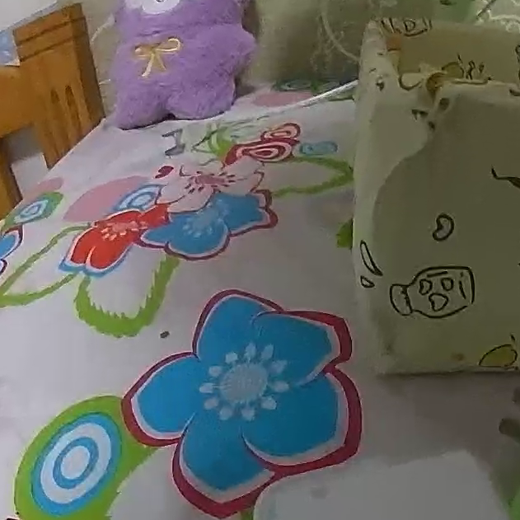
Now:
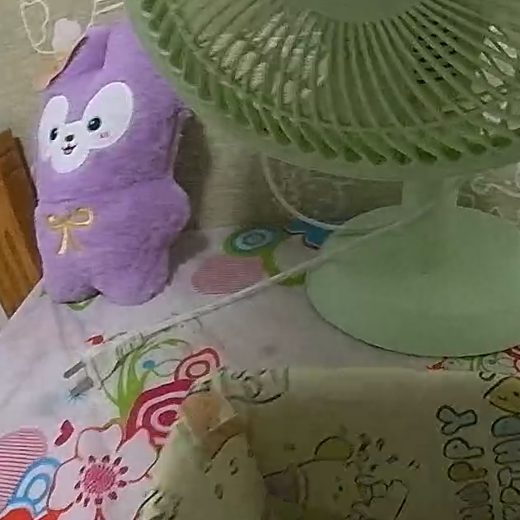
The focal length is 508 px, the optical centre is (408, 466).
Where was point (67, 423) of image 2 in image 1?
[165, 167]
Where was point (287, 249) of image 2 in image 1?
[328, 87]
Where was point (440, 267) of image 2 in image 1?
hidden
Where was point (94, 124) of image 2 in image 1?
out of view
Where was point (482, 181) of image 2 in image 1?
hidden
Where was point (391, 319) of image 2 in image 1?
hidden
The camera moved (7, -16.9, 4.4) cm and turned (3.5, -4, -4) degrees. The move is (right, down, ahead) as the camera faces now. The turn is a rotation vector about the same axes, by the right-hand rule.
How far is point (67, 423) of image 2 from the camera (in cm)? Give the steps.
In image 1: (165, 167)
Lens distortion: too large to triangulate
Estimated depth ≈ 24.9 cm
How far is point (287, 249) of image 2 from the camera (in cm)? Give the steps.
In image 1: (328, 87)
Lens distortion: too large to triangulate
Estimated depth ≈ 35.8 cm
